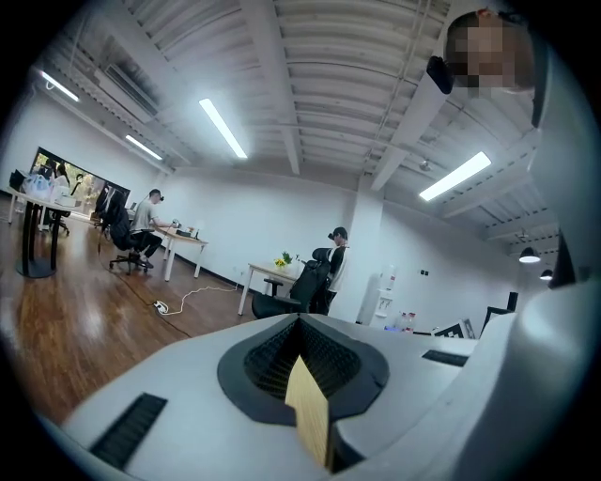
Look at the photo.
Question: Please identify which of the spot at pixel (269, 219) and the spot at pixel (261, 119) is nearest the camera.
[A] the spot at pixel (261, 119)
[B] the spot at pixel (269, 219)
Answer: A

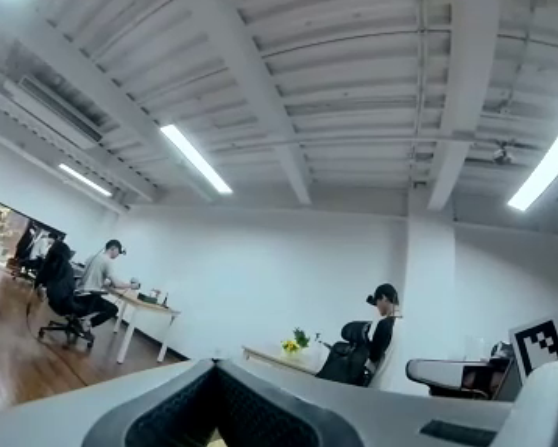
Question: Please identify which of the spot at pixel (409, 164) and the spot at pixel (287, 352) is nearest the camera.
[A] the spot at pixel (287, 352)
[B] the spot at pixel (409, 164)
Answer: A

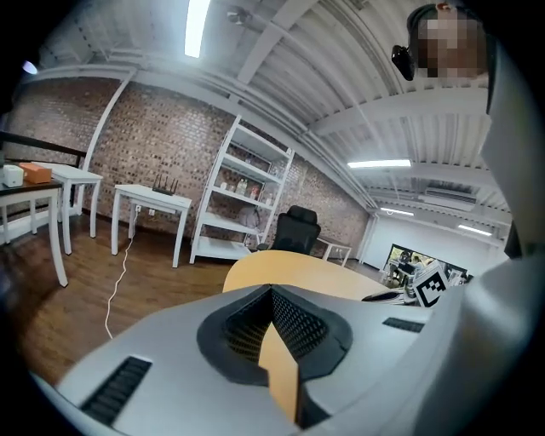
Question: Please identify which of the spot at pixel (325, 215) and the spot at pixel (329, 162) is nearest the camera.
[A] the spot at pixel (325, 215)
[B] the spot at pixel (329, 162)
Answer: B

